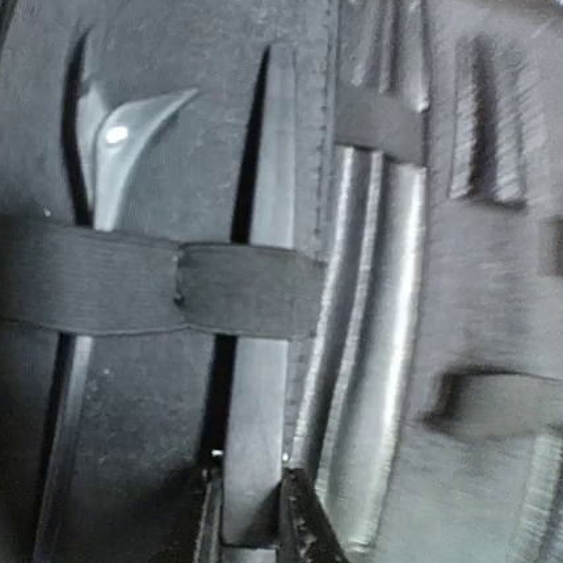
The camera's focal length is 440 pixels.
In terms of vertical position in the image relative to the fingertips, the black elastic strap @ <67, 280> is further up.
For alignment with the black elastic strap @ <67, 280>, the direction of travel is left.
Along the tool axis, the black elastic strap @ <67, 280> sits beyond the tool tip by 14 millimeters.
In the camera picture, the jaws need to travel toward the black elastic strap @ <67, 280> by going up.
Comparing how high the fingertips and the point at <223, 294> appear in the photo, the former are lower.
